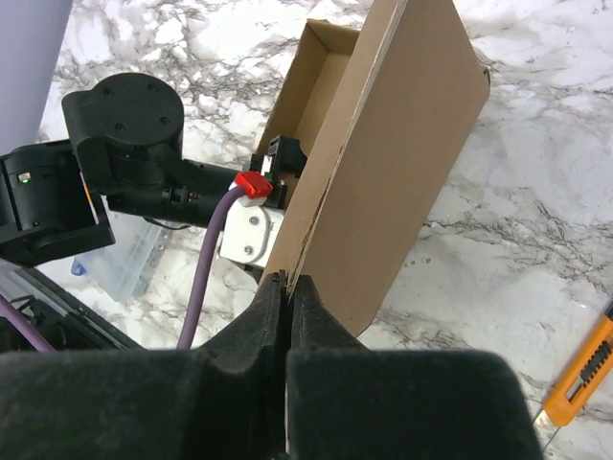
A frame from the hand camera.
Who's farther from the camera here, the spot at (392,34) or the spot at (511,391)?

The spot at (392,34)

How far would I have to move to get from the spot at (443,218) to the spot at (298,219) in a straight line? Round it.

26 cm

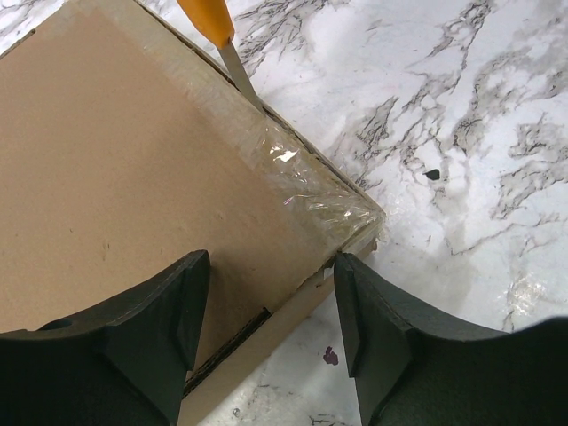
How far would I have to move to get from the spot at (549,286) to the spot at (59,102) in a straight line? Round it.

30 cm

